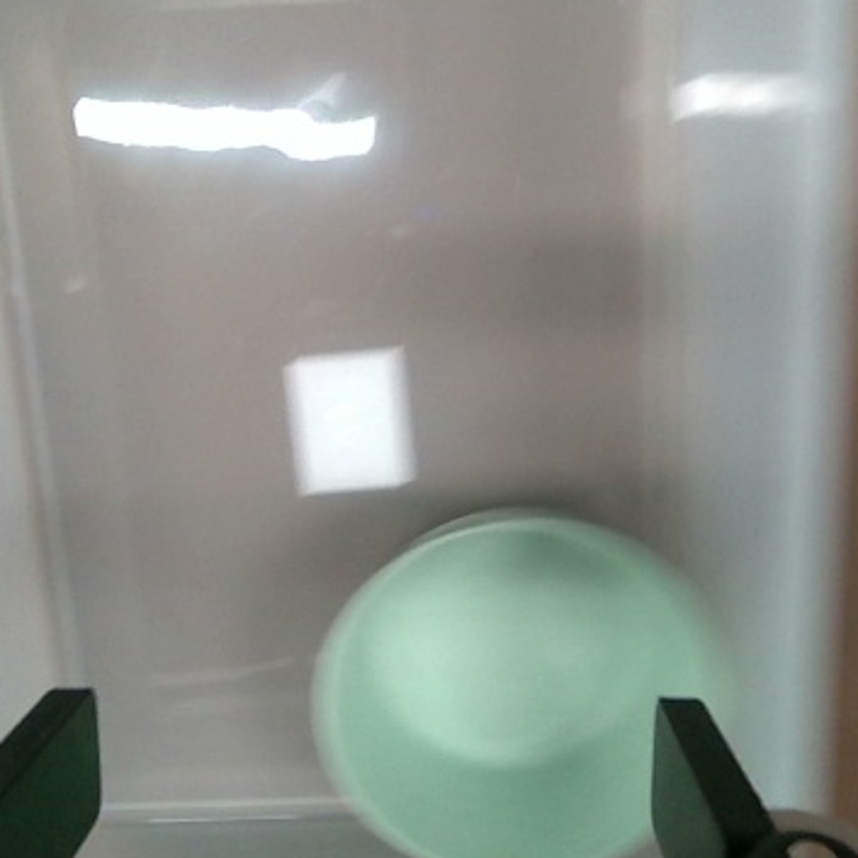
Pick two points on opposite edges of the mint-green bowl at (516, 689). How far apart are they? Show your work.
Real size: about 12.7 cm
Edge pixels: (402, 851), (631, 542)
Size in pixels = sqrt((631 - 402)^2 + (851 - 542)^2) = 385 px
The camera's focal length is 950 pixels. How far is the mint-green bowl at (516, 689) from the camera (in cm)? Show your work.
Distance from the camera = focal length * real size / size in pixels = 950 * 12.7 / 385 = 31.3 cm
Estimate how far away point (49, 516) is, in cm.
32.4
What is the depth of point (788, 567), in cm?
32.4
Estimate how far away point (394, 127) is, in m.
0.296
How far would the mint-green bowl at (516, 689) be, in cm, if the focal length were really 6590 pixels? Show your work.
Distance from the camera = focal length * real size / size in pixels = 6590 * 12.7 / 385 = 217.4 cm
